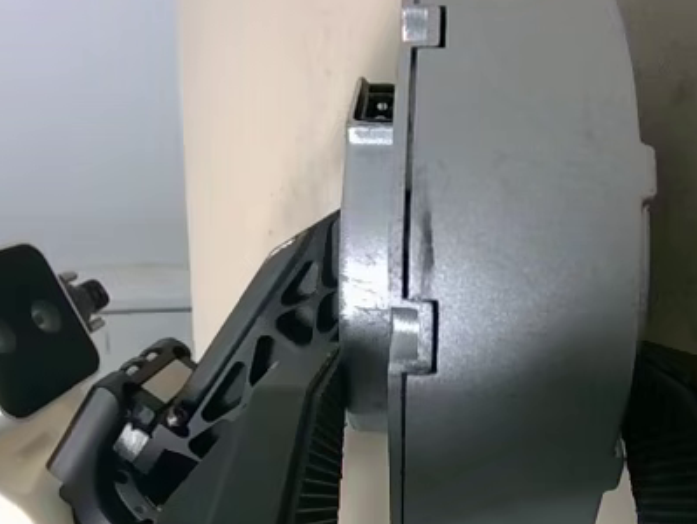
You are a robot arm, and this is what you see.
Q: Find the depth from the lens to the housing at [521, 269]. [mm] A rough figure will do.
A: ~78 mm
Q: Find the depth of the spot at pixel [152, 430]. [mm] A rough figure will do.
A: ~162 mm
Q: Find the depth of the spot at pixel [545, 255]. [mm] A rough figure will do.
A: ~77 mm
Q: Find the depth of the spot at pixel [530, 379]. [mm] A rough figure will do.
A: ~79 mm
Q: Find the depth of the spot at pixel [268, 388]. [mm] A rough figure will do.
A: ~84 mm
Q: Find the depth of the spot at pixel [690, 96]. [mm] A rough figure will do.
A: ~111 mm
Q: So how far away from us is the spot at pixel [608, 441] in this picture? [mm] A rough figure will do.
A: ~80 mm
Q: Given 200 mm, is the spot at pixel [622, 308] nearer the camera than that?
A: yes
